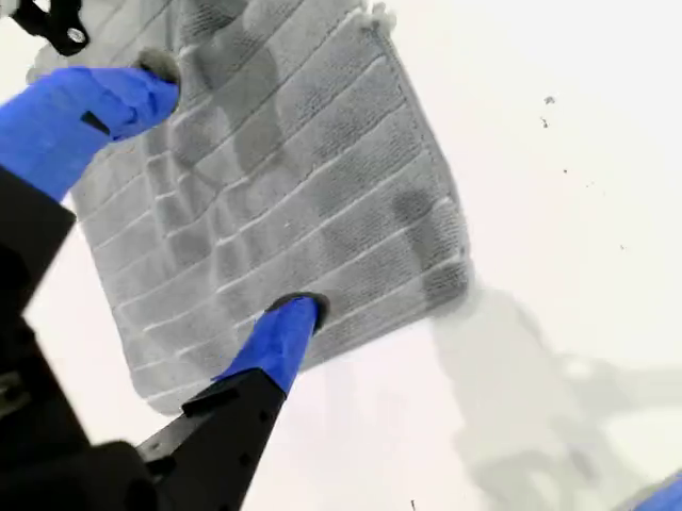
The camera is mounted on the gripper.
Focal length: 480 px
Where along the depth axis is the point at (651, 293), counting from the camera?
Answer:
Roughly 180 millimetres.
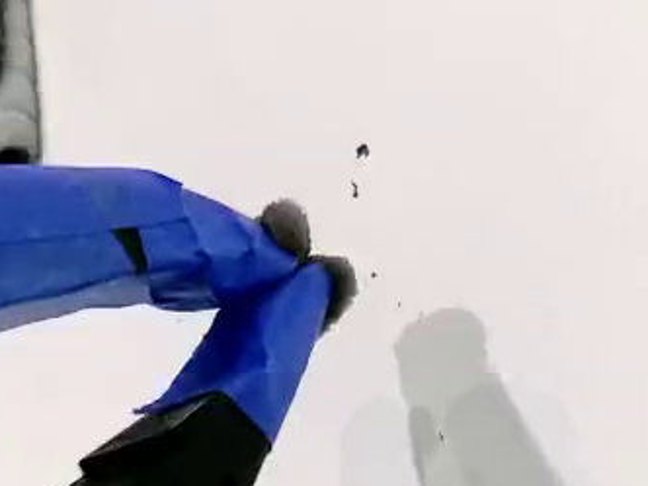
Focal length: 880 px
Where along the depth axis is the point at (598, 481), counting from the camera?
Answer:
Roughly 129 millimetres.
